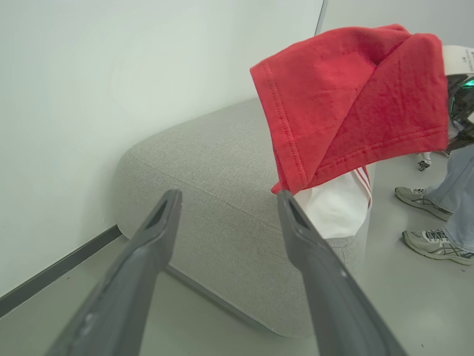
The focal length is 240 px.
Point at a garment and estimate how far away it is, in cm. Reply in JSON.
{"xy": [351, 85], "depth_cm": 21.0}
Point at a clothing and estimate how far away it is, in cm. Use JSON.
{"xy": [472, 194], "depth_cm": 76.8}
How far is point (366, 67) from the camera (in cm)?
21.1
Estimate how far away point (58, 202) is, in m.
0.529
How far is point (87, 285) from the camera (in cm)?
59.7
